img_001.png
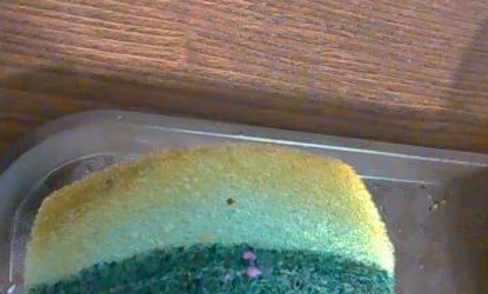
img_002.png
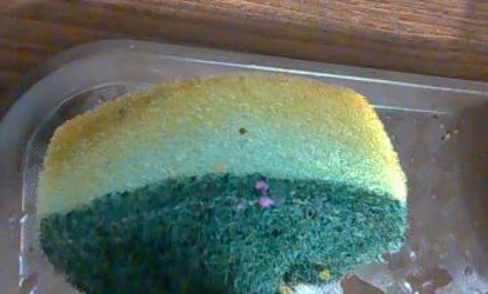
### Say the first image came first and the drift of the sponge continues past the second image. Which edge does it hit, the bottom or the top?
the top

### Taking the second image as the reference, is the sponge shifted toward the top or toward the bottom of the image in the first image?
toward the bottom

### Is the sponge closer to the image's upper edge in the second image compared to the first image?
yes

